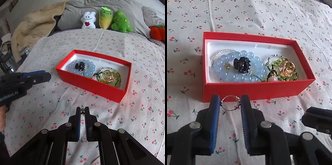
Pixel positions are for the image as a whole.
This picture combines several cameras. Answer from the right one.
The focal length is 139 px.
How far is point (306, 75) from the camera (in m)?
0.217
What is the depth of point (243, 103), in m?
0.104
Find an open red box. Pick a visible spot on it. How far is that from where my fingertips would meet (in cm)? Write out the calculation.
Where the fingertips would meet: at (228, 100), depth ≈ 13.1 cm
Open red box: at (253, 89), depth ≈ 18.3 cm
Ahead = object depth - fingertip depth = 18.3 - 13.1 = 5.2 cm
Right of the fingertips ≈ 3.3 cm
Down from the fingertips ≈ -0.1 cm
Total distance = √(ahead² + right² + down²) = √(5.2² + 3.3² + (-0.1)²) = 6.2 cm
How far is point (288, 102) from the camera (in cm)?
22.4
